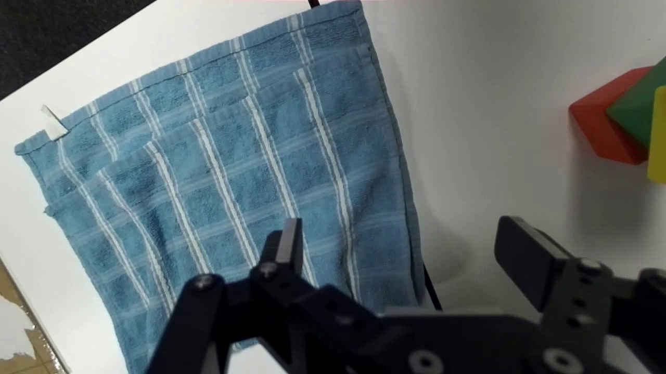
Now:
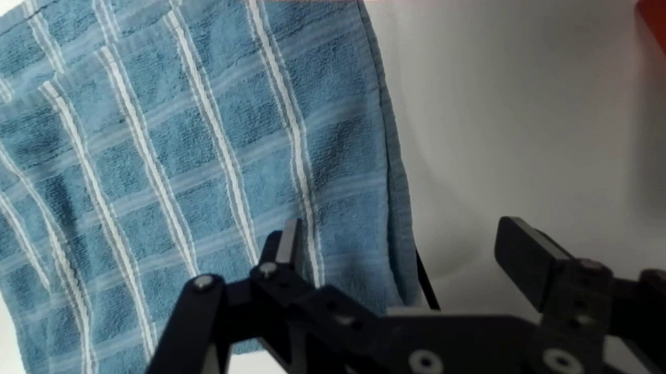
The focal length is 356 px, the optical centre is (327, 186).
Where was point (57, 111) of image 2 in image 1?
[155, 162]
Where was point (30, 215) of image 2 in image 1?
[128, 238]
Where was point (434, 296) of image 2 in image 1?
[437, 298]
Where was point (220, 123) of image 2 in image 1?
[283, 175]
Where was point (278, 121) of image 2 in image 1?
[327, 177]
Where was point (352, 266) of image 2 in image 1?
[379, 276]
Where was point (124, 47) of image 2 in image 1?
[211, 119]
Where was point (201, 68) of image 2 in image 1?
[269, 137]
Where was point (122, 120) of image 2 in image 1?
[207, 171]
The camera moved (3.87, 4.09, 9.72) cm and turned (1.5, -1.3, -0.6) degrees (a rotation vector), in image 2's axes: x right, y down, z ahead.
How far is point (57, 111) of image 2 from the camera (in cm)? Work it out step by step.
Match in image 1: (155, 162)
Lens distortion: small
Without the rotation = (155, 162) rotated by (-1.5, 1.3, 0.6) degrees = (165, 170)
Parallax in x = 165 − 57 = 108 px
Pixels from centre = 165 − 327 = -162 px
Depth = (focal length × move right − pixels from centre × move ahead) / parallax = (356 × 3.87 − (-162) × 9.72) / 108 = (1377.72 − (-1574.64)) / 108 = 2952.36 / 108 = 27.3 cm
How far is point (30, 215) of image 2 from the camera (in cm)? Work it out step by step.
Match in image 1: (128, 238)
Lens distortion: small
Without the rotation = (128, 238) rotated by (-1.5, 1.3, 0.6) degrees = (137, 245)
Parallax in x = 137 − 30 = 107 px
Pixels from centre = 137 − 327 = -190 px
Depth = (focal length × move right − pixels from centre × move ahead) / parallax = (356 × 3.87 − (-190) × 9.72) / 107 = (1377.72 − (-1846.8)) / 107 = 3224.52 / 107 = 30.1 cm
